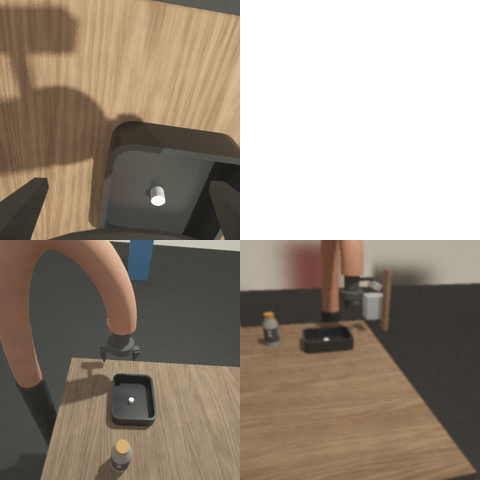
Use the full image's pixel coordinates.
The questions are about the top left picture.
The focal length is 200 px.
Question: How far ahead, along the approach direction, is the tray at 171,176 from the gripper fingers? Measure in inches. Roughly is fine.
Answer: To be level with the tray at 171,176, the gripper must still advance 4 inches.

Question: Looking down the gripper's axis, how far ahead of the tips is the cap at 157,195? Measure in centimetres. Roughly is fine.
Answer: To be level with the cap at 157,195, the gripper must still advance 8 centimetres.

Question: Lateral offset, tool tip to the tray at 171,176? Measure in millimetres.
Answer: The horizontal offset in the image from the tool tip to the tray at 171,176 is 47 millimetres right.

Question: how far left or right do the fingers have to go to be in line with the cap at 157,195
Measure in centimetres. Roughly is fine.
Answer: Measured sideways from the fingers, the position of the cap at 157,195 is 3 centimetres right.

